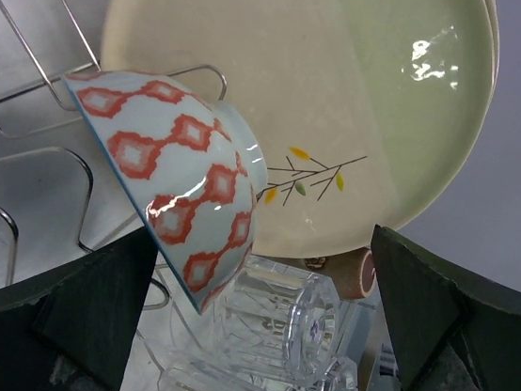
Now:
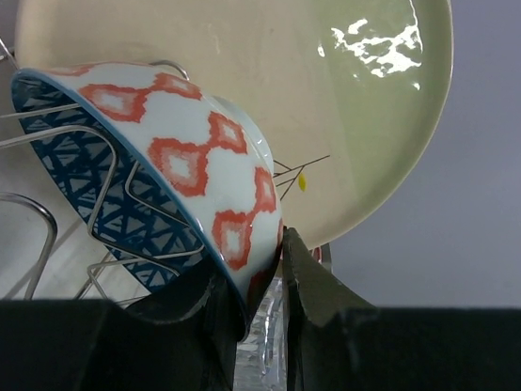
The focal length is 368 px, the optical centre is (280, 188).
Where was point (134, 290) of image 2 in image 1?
hidden
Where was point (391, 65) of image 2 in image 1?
[427, 67]
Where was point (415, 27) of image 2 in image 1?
[451, 29]
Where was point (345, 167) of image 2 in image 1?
[382, 168]
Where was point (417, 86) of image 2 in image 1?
[456, 87]
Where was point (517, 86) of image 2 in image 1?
out of view
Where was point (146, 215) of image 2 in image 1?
hidden
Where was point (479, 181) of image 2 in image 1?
out of view
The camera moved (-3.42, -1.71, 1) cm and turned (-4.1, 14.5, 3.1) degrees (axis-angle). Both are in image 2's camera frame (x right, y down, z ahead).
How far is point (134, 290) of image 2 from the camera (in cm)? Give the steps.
Same point in image 1: hidden, so can't triangulate
Estimated depth ≈ 25.2 cm
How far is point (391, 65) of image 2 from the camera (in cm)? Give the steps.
Same point in image 1: (427, 67)
Lens distortion: small
Without the rotation = (427, 67) rotated by (4.1, -14.5, -3.1) degrees = (322, 41)
Shift in x = 322 - 391 = -69 px
Pixels from centre = 322 - 280 = 42 px
Depth = (focal length · move right - pixels from centre · move ahead) / shift = (368 · (-3.42) - 42 · 1) / (-69) = (-1258.56 - 42) / (-69) = -1300.56 / (-69) = 18.8 cm
